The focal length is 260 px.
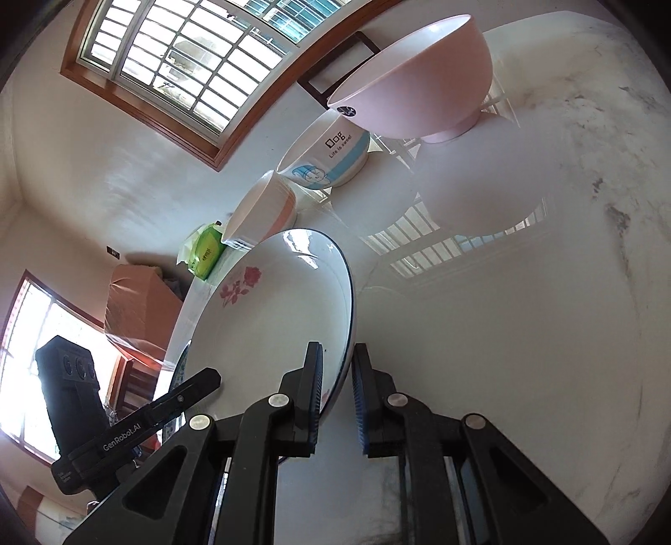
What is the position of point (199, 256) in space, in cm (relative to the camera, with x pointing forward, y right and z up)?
(58.1, -33.7, 7.2)

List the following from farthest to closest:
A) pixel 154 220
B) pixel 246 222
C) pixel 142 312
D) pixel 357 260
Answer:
pixel 142 312 → pixel 154 220 → pixel 246 222 → pixel 357 260

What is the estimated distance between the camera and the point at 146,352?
1912 mm

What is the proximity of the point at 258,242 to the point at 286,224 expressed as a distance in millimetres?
39

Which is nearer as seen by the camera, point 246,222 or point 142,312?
point 246,222

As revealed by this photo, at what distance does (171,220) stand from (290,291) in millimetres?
1902

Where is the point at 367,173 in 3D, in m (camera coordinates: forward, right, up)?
(0.247, 0.034, 0.115)

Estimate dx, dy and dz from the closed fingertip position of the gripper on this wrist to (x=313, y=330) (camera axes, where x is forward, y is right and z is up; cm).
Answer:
(2.8, -1.4, 0.9)

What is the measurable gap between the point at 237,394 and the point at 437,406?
0.142 m

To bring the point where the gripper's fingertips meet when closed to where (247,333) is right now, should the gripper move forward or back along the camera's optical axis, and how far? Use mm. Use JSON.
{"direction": "forward", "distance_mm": 75}

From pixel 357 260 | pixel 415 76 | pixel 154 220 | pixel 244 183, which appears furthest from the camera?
pixel 154 220

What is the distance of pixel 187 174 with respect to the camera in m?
1.260

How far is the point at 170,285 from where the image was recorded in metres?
2.168

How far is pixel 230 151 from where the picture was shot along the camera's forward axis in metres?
1.138

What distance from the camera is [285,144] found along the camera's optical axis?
1099 millimetres

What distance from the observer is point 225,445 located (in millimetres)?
63

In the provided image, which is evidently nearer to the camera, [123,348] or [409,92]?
[409,92]

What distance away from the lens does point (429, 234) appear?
15.1cm

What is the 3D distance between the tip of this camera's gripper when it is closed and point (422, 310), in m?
0.051

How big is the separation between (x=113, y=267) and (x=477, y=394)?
11.263ft

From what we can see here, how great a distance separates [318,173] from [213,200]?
57.80 inches

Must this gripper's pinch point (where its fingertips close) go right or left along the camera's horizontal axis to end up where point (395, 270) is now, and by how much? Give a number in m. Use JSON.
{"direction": "right", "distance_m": 0.037}

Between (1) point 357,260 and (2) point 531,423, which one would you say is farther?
(1) point 357,260

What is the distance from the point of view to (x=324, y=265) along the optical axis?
0.542 feet

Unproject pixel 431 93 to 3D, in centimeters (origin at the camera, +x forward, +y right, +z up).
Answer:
(11.9, 6.0, 11.9)

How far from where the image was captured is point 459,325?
11.1 cm

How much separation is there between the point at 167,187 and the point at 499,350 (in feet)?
6.033
